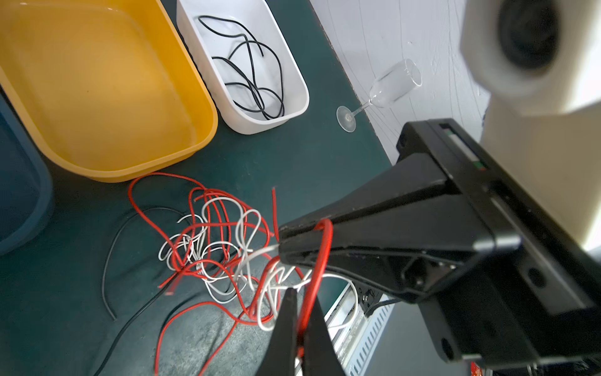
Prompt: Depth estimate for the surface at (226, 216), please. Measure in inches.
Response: Approx. 12.3 in

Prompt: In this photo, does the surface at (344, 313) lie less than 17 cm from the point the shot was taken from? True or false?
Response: False

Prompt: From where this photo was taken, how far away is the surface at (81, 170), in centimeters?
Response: Approx. 18.5 cm

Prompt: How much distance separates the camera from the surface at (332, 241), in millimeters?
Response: Approx. 90 mm

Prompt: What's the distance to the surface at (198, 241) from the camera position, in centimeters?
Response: Approx. 28.2 cm

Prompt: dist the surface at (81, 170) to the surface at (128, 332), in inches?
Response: Approx. 6.5 in

